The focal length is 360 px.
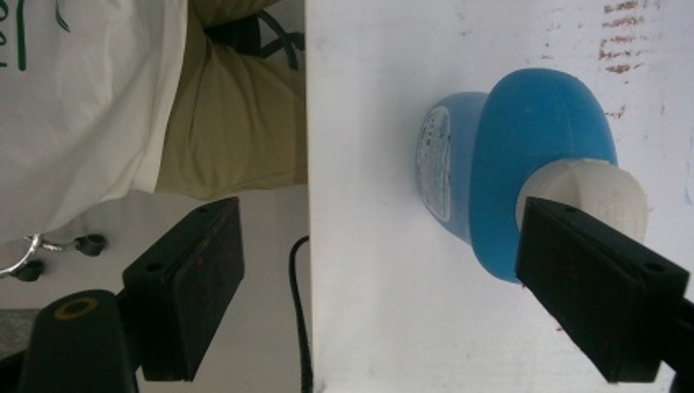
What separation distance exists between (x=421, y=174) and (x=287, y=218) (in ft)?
2.728

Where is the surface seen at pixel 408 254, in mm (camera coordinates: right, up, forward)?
(52, -51, 303)

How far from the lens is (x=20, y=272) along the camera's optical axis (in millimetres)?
1097

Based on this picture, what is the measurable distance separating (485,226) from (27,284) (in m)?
1.495

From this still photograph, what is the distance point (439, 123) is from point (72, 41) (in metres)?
0.307

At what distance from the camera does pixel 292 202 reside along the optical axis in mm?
1047

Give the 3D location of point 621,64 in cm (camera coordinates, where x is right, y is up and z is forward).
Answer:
(20.9, 9.9, 26.9)

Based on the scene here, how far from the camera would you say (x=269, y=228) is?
106.5cm

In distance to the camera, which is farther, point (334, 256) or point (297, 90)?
point (297, 90)

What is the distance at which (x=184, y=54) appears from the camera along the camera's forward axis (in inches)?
14.70

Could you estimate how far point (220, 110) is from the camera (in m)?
0.387

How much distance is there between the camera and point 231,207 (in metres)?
0.092

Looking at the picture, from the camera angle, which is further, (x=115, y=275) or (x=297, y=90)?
(x=115, y=275)

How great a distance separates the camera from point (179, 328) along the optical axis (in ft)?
0.217

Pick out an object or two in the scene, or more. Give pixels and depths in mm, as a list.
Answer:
- white cap [591, 192]: 95 mm

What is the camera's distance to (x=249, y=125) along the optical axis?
392 millimetres

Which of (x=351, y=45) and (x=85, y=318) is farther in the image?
(x=351, y=45)

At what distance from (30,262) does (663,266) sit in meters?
1.502
